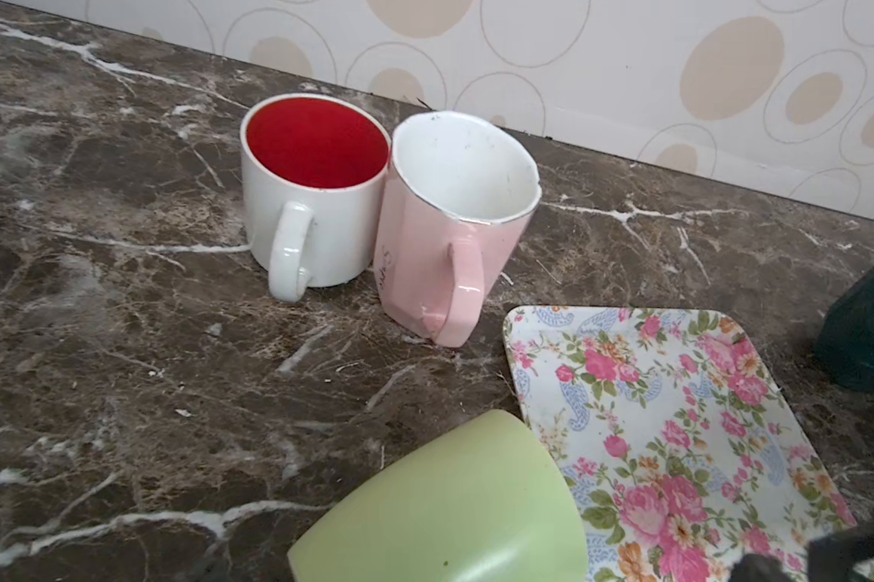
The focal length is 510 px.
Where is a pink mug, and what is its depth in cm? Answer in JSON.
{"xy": [463, 185], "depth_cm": 31.0}
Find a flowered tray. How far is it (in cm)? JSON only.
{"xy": [655, 408], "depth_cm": 34.8}
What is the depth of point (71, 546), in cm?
21.4
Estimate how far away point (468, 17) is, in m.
0.48
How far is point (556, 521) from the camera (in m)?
0.19
